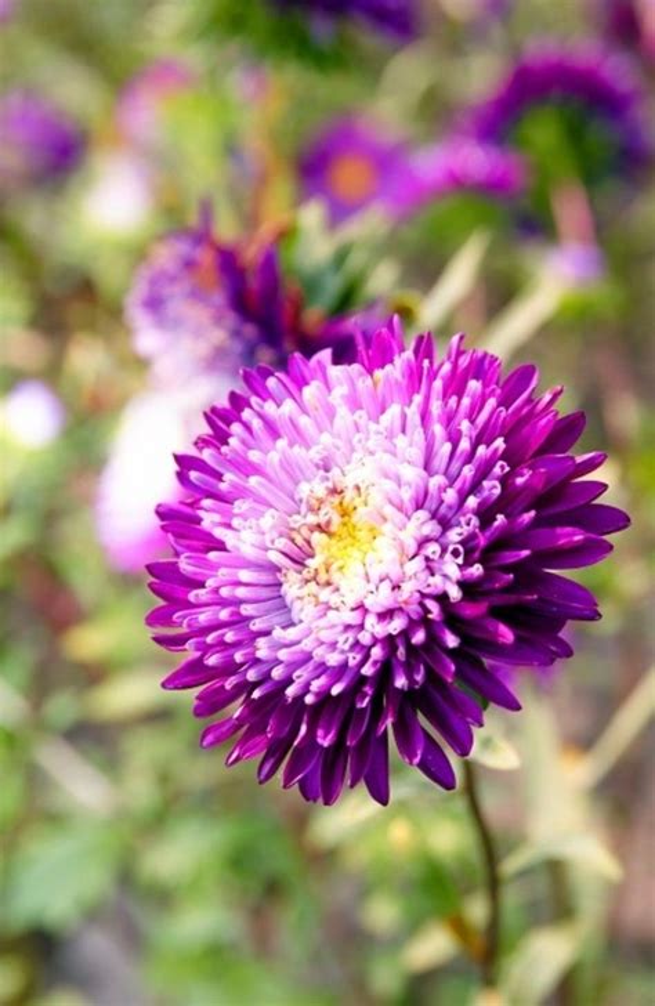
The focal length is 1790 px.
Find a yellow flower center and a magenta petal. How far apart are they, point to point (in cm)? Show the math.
Yellow flower center: at (343, 543), depth ≈ 27.7 cm
Magenta petal: at (379, 771), depth ≈ 26.4 cm
Offset across the image ≈ 3.4 cm
Depth offset = 27.7 − 26.4 = 1.3 cm
Straight-line distance = √(offset across the image² + depth offset²) = √(3.4² + 1.3²) = 3.6 cm
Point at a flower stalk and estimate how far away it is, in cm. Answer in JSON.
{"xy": [491, 879], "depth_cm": 32.4}
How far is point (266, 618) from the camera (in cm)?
27.3
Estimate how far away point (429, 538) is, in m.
0.268
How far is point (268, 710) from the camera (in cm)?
27.4
